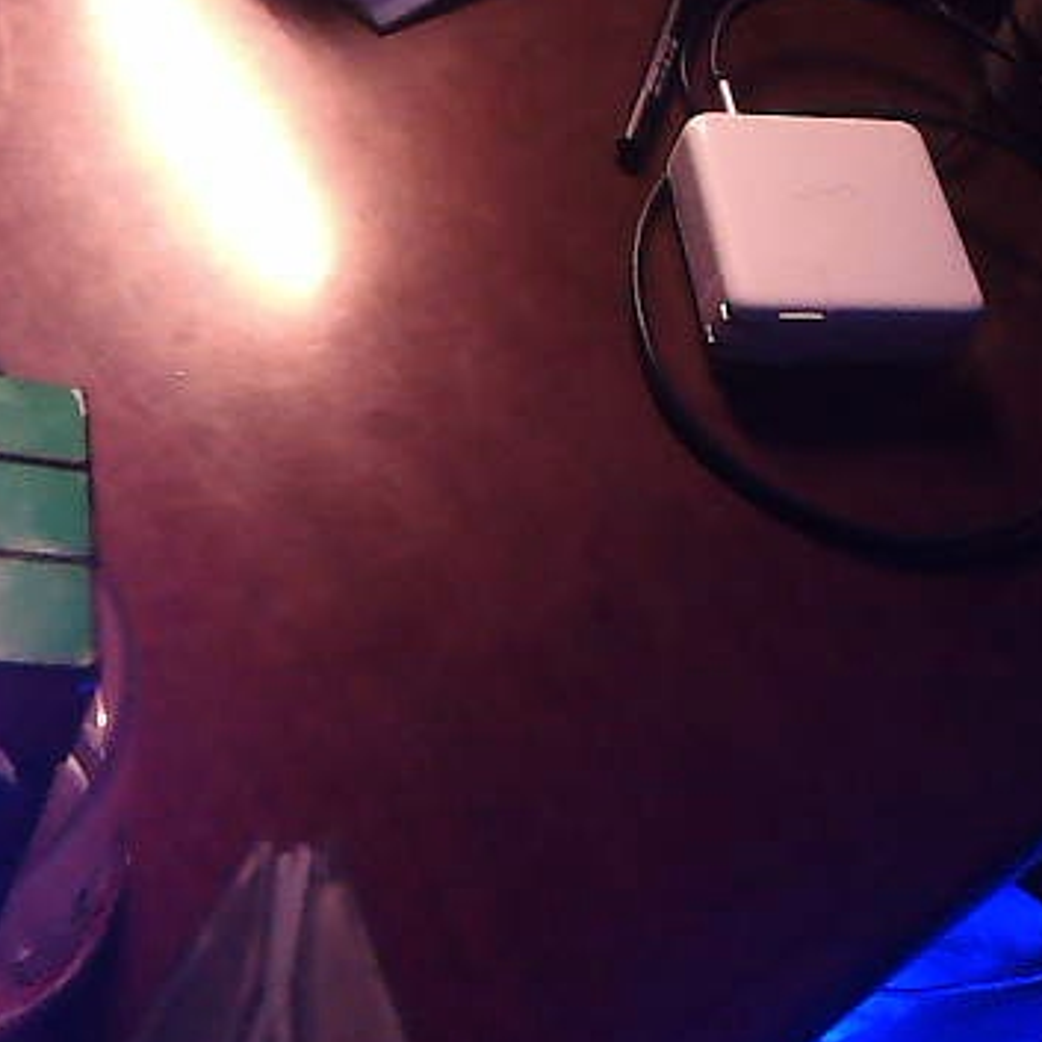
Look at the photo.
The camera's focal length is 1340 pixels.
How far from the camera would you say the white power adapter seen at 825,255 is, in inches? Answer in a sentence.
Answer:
Relative to the camera, the white power adapter seen at 825,255 sits at a depth of 15.6 in.
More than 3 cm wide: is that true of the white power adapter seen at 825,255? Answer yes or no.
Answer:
yes
